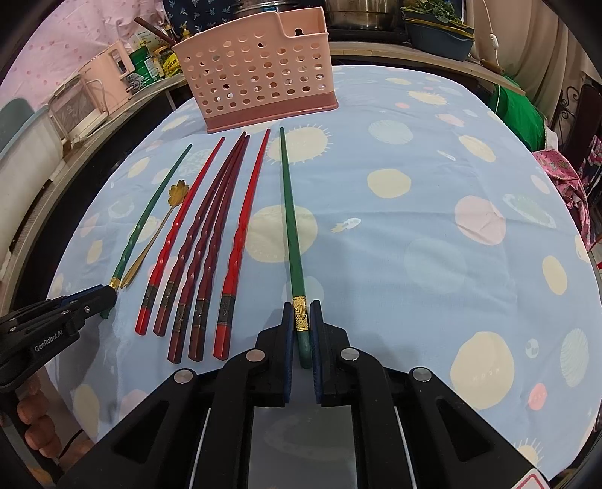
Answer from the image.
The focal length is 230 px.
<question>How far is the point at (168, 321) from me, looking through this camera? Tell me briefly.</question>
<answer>I'd say 0.136 metres.</answer>
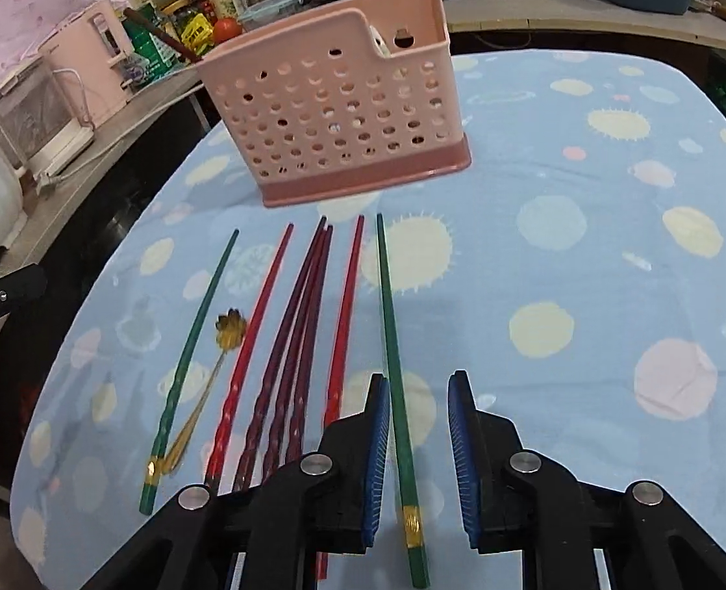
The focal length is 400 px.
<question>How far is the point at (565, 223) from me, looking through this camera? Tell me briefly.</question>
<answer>I'd say 0.235 metres.</answer>
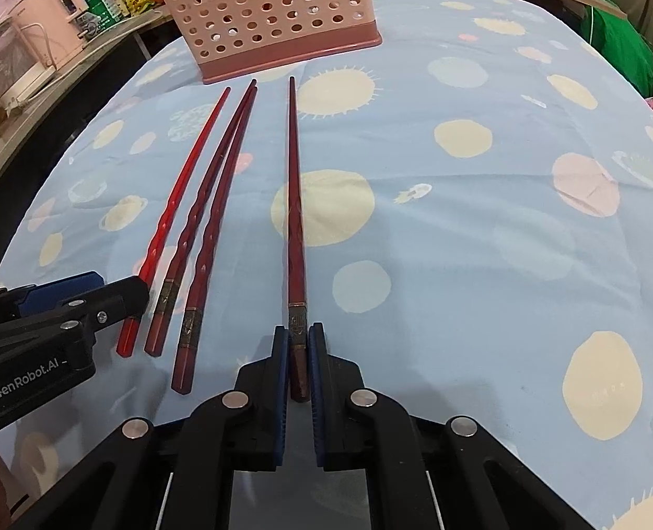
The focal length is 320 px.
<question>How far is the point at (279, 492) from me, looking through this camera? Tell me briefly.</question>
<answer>I'd say 0.099 metres.</answer>
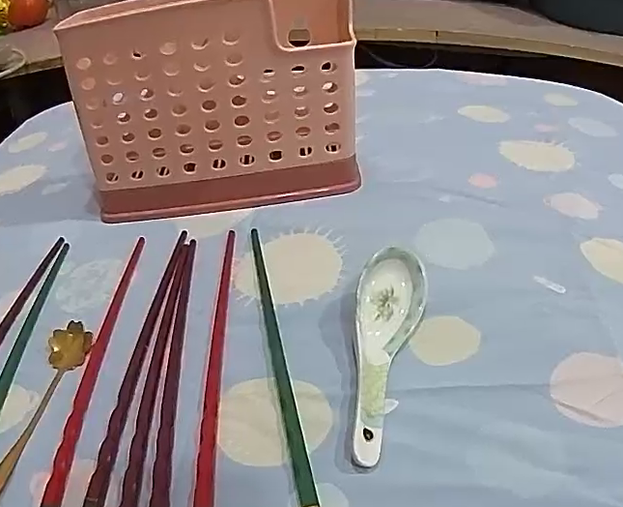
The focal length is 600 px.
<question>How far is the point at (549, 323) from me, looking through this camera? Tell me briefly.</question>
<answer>I'd say 0.293 metres.</answer>
